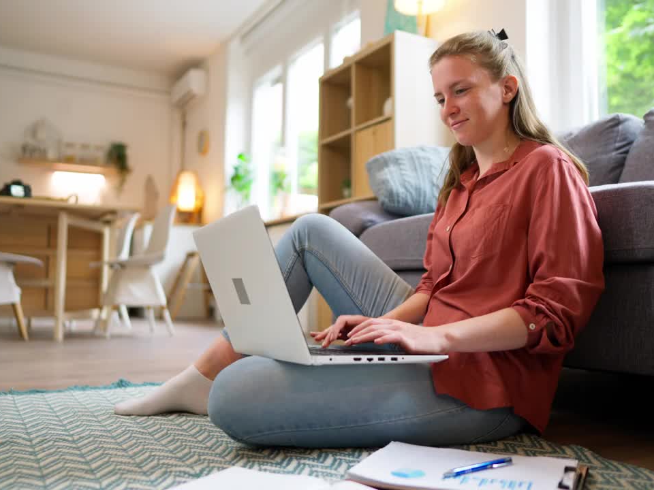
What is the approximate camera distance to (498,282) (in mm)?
1074

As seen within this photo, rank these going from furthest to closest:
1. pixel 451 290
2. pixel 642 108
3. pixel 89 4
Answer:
pixel 89 4 > pixel 642 108 > pixel 451 290

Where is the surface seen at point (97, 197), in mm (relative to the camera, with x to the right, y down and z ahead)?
(-2558, -536, 7295)

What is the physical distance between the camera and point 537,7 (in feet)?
9.16

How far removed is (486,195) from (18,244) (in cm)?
417

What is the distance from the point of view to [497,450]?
3.48 ft

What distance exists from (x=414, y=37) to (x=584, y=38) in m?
0.80

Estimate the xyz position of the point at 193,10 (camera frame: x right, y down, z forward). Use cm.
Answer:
(-115, -202, 558)

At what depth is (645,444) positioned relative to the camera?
3.86 feet

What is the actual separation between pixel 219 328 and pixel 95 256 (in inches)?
42.5

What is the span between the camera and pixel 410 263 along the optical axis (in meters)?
2.01

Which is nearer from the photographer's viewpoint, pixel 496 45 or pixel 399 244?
pixel 496 45

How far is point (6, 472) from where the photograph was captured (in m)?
1.01

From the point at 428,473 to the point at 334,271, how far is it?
1.87 feet

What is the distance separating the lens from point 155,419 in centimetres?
142

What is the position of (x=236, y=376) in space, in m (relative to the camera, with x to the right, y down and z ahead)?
(-0.15, 0.21, 1.06)

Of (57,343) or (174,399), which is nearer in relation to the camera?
(174,399)

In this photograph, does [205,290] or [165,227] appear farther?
[205,290]

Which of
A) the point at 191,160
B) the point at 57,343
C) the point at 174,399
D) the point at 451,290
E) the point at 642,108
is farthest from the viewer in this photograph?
the point at 191,160

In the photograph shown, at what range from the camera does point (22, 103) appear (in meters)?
6.83

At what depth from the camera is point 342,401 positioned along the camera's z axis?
1.02 metres

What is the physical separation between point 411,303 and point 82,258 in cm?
406

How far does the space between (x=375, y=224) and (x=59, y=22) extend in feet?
16.0
